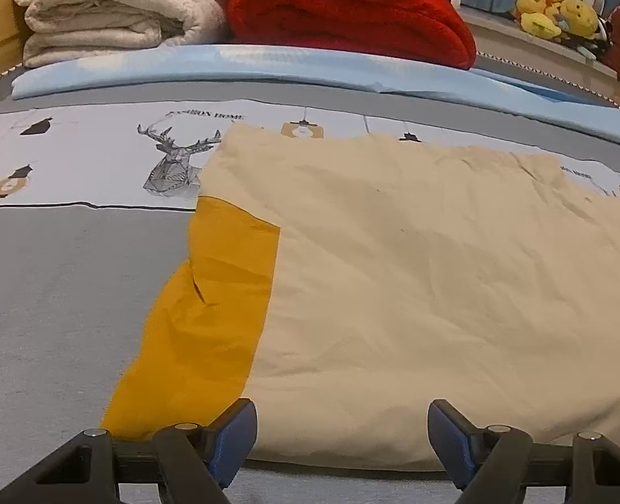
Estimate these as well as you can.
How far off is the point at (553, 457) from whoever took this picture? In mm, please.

76mm

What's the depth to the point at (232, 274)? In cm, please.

29.5cm

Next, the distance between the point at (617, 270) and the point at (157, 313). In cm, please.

39.5cm

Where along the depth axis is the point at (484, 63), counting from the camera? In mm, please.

1181mm

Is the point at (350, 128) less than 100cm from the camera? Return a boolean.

True

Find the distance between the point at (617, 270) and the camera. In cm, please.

31.5cm

